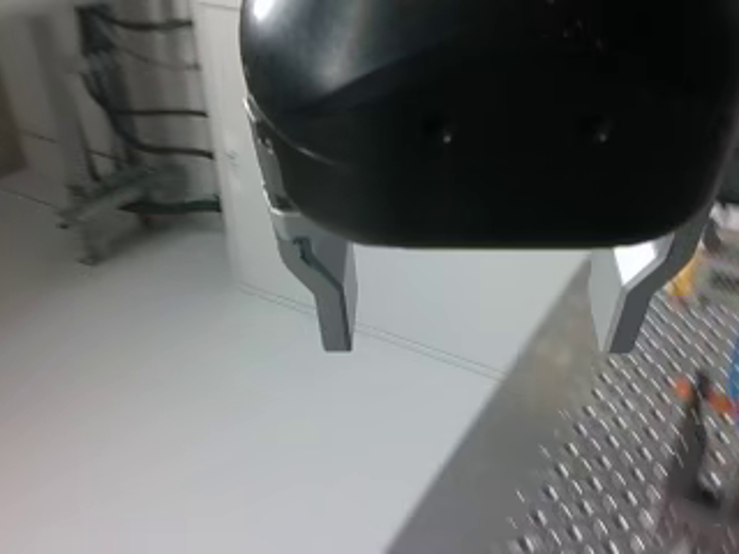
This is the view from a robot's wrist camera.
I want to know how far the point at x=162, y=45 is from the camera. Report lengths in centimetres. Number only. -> 186.5
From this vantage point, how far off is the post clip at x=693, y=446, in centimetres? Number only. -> 22.2
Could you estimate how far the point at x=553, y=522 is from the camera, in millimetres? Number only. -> 378
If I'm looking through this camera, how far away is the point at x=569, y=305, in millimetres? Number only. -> 567
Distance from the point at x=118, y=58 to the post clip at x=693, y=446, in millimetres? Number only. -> 1966
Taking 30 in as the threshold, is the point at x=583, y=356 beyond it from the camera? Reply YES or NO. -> NO
